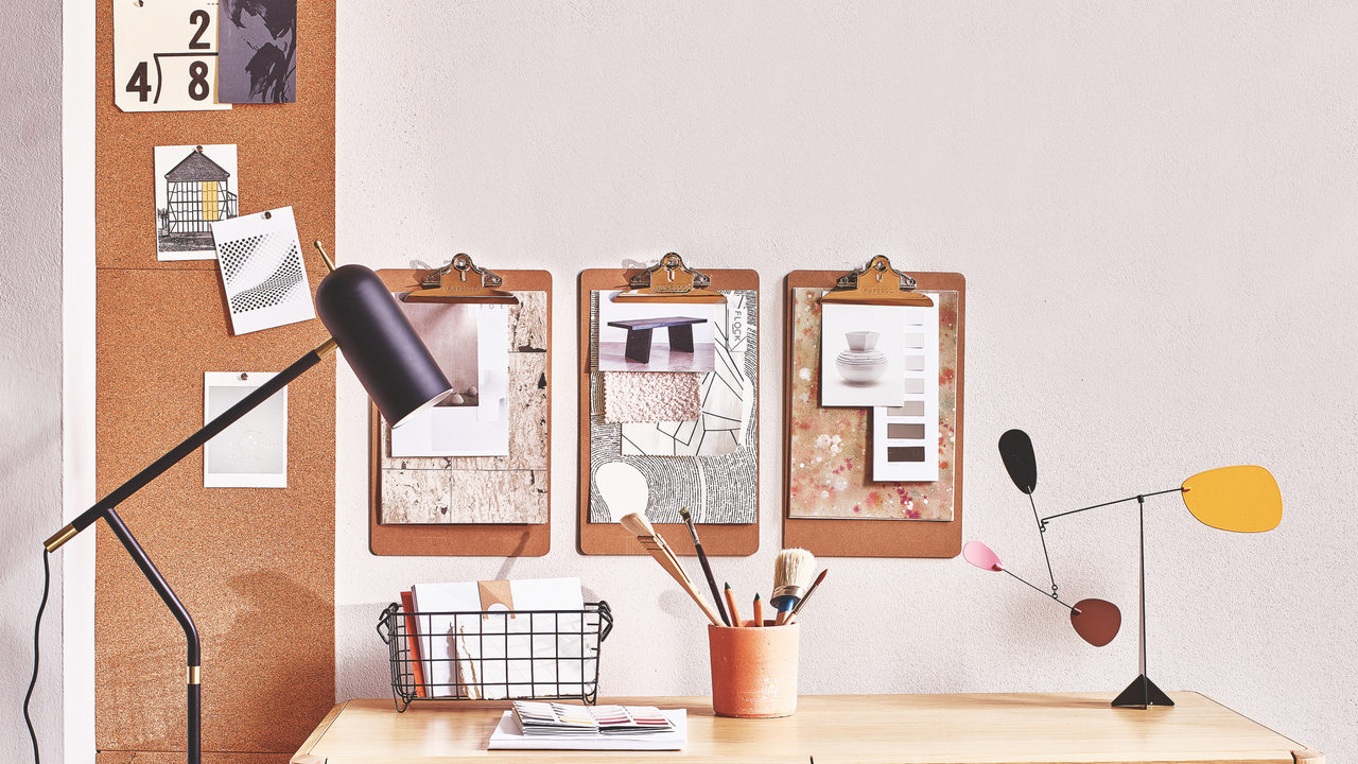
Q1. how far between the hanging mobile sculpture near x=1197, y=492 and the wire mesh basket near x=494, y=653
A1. Looks like 0.86 m.

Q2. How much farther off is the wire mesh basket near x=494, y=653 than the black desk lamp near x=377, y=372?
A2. Approximately 0.22 m.

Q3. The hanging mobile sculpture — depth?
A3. About 1.28 m.

